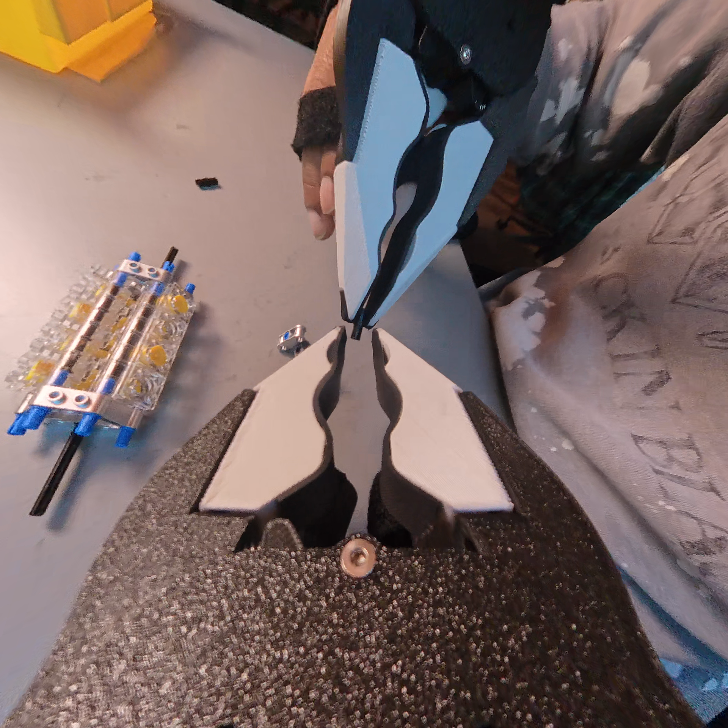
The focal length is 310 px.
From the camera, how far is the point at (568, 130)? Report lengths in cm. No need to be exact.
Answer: Depth: 29 centimeters.
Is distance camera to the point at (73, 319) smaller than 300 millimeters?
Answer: yes
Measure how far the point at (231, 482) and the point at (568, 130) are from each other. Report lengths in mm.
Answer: Just about 405 millimeters.
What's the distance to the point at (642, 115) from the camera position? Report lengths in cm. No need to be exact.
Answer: Looks like 26 centimeters.
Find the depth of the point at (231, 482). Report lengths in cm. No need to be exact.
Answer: It's roughly 7 centimeters from the lens.
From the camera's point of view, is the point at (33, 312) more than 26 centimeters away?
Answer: no
